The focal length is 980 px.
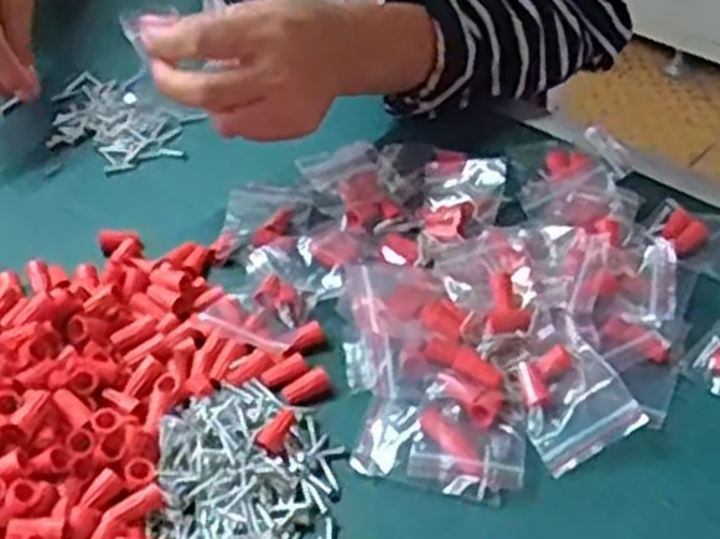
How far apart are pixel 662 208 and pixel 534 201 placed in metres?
0.075

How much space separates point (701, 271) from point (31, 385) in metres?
0.340

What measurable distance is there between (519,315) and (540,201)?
0.096 metres

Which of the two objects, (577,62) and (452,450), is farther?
(577,62)

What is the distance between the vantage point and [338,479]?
435 mm

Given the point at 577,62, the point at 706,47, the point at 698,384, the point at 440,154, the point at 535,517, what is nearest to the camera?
the point at 535,517

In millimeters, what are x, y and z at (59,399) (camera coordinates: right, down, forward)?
(-136, 59, 444)

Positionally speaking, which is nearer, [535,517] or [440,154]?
[535,517]

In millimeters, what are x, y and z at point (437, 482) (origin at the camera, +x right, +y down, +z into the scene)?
(34, 94, 428)

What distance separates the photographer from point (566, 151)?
595 millimetres

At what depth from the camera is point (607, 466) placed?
1.420 feet

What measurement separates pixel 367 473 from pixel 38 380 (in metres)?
0.156

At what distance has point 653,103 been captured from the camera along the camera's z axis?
2.052 meters

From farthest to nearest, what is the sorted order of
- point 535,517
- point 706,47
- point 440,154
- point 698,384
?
point 706,47 → point 440,154 → point 698,384 → point 535,517

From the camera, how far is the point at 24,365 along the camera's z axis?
455mm

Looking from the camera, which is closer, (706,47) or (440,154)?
(440,154)

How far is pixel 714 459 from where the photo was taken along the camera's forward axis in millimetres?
431

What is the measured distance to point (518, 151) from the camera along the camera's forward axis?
609mm

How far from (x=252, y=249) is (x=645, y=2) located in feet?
5.182

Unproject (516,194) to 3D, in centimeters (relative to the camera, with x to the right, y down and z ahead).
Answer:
(9.2, -4.5, 57.3)

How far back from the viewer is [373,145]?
2.039 feet

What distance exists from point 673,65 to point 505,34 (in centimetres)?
164.6

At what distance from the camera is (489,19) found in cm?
62.9
